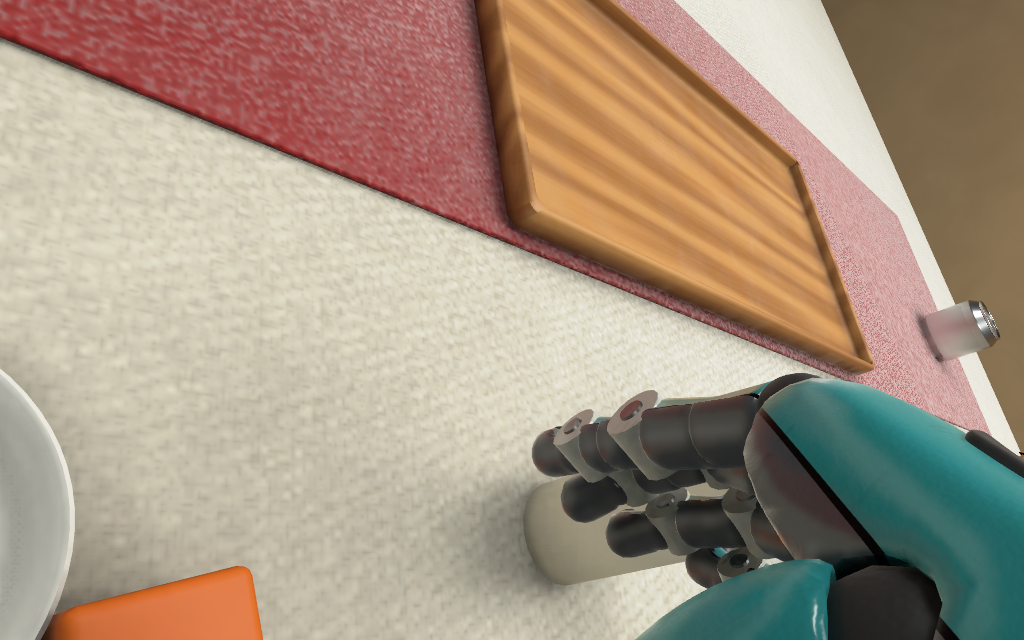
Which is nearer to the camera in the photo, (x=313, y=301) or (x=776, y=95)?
(x=313, y=301)

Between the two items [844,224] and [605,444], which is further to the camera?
[844,224]

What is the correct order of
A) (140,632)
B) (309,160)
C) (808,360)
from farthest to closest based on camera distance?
(808,360), (309,160), (140,632)

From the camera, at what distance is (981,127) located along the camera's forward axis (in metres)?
2.771

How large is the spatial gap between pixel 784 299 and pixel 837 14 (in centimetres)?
317.2

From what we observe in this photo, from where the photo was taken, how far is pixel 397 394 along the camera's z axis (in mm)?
336

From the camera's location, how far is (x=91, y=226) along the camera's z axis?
0.261m

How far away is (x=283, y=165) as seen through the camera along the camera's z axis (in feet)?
1.116

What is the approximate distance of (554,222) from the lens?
45.1 centimetres

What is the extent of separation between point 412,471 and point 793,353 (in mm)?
541

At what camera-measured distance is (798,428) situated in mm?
74

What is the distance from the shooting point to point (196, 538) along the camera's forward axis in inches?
9.66

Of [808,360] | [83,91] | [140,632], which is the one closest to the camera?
[140,632]

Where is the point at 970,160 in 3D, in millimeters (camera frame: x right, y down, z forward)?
(1817, -632, 2774)

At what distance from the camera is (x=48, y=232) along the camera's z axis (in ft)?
0.819

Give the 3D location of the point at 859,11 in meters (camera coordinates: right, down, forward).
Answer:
(1.606, -1.426, 3.236)

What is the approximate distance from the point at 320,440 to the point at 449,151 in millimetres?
214

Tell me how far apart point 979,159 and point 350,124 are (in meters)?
3.099

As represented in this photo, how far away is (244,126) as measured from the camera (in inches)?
12.88

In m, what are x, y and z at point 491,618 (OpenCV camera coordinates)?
(-0.009, 0.138, 0.324)

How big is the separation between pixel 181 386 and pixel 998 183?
10.453ft

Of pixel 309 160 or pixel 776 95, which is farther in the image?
pixel 776 95

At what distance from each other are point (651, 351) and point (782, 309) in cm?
28.3
